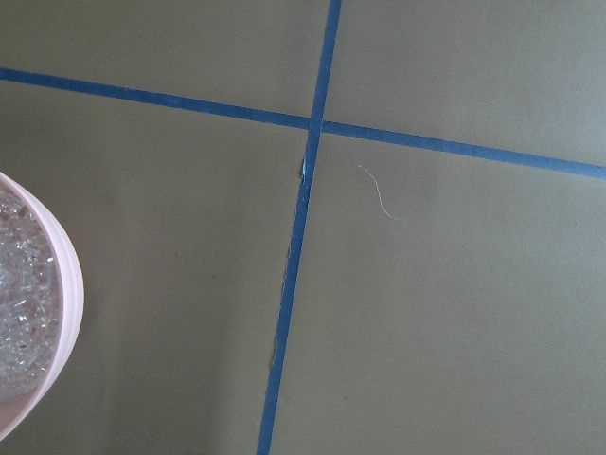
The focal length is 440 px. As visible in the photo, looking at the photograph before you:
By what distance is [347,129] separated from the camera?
0.370 m

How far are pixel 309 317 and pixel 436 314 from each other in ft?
0.350

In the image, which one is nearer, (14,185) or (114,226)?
(14,185)

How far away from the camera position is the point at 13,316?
308 mm

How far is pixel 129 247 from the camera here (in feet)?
1.175

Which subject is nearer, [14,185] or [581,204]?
[14,185]

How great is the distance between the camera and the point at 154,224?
36.0cm

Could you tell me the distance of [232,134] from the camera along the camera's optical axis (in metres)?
0.366

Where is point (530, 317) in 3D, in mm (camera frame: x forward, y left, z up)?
(368, -191, -77)

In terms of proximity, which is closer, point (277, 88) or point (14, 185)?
point (14, 185)

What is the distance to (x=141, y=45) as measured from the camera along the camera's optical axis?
14.44 inches

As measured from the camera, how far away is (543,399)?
0.365 m

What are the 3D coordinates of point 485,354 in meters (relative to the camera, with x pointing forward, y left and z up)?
(0.365, -0.151, -0.107)

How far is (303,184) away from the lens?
366 mm

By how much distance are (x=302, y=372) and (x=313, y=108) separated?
219 millimetres

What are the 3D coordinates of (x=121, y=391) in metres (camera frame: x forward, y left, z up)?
(0.353, 0.147, -0.134)

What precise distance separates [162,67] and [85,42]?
0.068 meters

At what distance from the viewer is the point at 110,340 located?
35.4 cm

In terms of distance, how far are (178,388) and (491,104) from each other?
35.3 cm

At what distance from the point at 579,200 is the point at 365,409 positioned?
0.253 meters

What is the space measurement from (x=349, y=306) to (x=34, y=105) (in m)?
0.309
